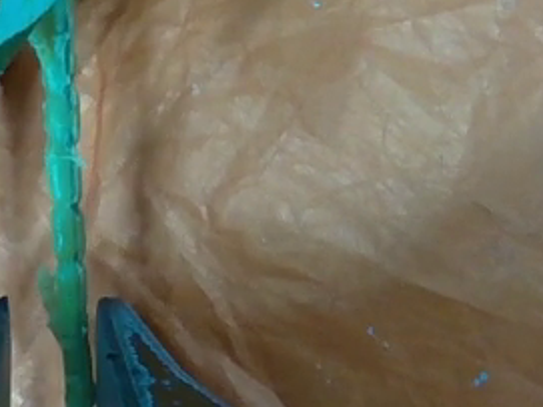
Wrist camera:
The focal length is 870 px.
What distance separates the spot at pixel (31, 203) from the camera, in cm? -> around 15.2 centimeters
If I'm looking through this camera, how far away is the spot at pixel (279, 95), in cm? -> around 12.9 centimeters
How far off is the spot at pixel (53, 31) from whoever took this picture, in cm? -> around 13.1 centimeters
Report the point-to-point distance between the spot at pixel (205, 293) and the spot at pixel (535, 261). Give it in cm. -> around 4.7 centimeters
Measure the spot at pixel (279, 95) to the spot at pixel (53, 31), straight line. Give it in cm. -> around 3.6 centimeters
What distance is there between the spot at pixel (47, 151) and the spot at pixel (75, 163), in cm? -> around 0.5 centimeters
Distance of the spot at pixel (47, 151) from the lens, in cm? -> around 14.2 centimeters
